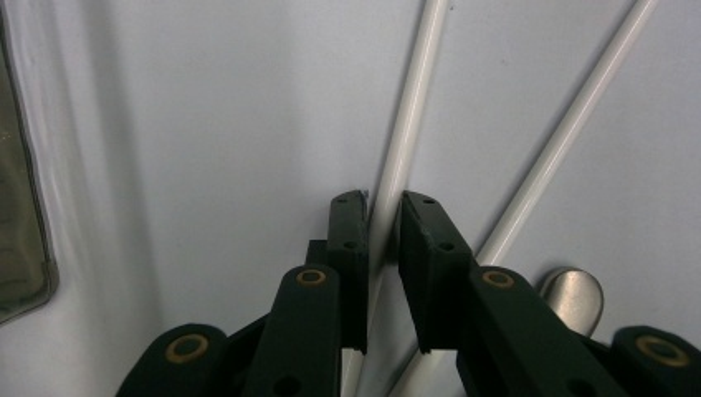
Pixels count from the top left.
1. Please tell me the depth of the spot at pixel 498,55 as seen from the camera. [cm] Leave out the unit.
10.6
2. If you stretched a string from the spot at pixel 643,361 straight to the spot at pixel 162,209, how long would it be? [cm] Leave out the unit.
11.8
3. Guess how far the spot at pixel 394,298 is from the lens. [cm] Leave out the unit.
11.3
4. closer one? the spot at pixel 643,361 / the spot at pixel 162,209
spot at pixel 643,361
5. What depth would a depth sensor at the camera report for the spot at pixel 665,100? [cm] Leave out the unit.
10.7
